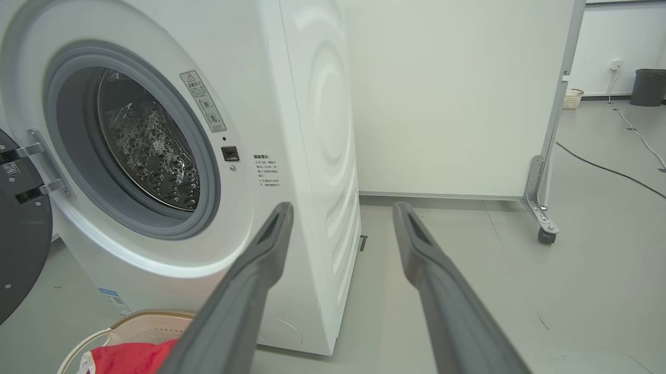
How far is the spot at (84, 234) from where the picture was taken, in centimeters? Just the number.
49.0

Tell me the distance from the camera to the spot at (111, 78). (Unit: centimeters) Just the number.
45.3

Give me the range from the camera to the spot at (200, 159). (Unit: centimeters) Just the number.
36.0

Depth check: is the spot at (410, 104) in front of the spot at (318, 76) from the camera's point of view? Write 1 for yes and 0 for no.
0

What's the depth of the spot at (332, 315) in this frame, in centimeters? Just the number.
51.7

